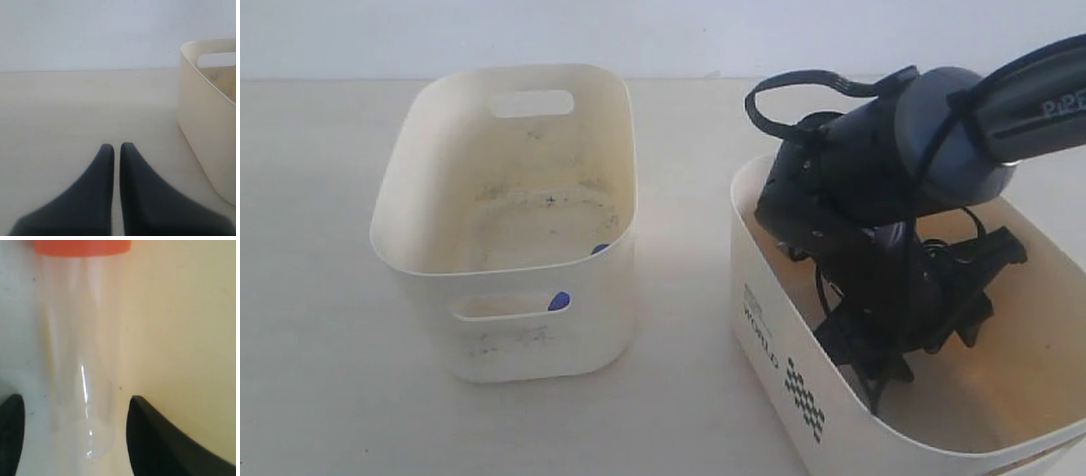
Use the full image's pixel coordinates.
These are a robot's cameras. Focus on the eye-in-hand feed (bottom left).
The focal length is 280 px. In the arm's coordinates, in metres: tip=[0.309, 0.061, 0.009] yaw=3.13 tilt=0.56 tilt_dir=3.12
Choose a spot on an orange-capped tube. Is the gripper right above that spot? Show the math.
Orange-capped tube: at (80, 358)
Going straight down, the gripper lands at: (65, 403)
Error right in the image ≈ 0.006 m
Error up in the image ≈ 0.021 m
Image right, in the arm's axes = (cos(yaw), sin(yaw)) = (cos(3.13), sin(3.13)) = (-1.000, 0.012)
Image up, in the arm's axes = (-sin(yaw), cos(yaw)) = (-0.012, -1.000)
Move = error right × image right + error up × image up = 0.006 × (-1.000, 0.012) + 0.021 × (-0.012, -1.000) = (-0.006, -0.021) m
New position = tip + move = (0.309, 0.061) + (-0.006, -0.021) = (0.303, 0.040) m
Length of the move = √((-0.006)² + (-0.021)²) = 0.022 m
Lined up (within 0.02 m)? 0.022 ≥ 0.02, so no
